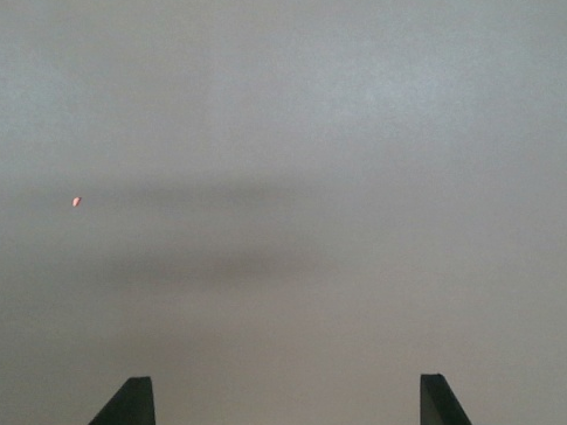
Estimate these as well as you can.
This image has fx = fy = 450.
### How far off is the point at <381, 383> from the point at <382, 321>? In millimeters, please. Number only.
95

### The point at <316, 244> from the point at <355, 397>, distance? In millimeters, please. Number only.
235

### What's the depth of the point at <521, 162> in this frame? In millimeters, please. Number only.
569

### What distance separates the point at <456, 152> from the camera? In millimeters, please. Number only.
573

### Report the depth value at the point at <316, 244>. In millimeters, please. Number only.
606

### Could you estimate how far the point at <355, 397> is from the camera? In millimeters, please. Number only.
642

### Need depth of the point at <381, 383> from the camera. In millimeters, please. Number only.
636

